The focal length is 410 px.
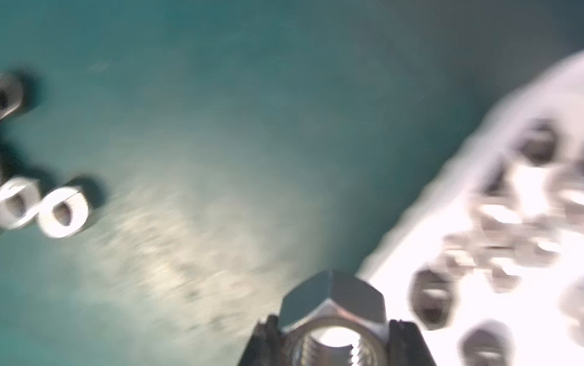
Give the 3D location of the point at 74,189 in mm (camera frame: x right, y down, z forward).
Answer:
(-119, 2, 235)

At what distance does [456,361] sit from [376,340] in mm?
160

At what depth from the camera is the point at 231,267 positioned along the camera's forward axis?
0.757 ft

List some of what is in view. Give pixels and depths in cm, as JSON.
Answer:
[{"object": "silver nut", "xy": [331, 300], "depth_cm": 8.7}]

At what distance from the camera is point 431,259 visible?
21.4 cm

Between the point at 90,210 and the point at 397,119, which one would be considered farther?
the point at 90,210

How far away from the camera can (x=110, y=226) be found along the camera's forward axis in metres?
0.24

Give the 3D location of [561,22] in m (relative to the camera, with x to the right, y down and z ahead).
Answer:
(0.138, -0.077, 0.193)

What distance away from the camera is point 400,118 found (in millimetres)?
209

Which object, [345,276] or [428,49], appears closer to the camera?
[345,276]

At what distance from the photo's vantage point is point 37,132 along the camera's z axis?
23.5 cm

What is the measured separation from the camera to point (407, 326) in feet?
0.30

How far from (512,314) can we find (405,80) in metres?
0.13

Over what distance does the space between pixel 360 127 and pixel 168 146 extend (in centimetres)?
10.5

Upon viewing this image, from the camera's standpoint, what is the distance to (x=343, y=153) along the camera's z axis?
21.5 centimetres

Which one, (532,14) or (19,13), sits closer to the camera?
(532,14)

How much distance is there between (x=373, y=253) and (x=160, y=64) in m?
0.15

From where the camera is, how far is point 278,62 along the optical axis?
213mm
